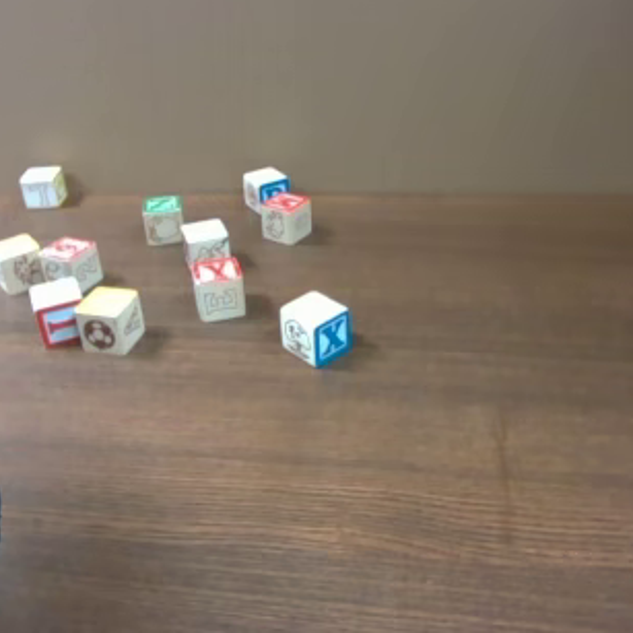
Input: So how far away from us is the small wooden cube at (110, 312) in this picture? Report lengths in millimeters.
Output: 413 mm
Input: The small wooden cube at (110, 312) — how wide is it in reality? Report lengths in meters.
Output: 0.040 m
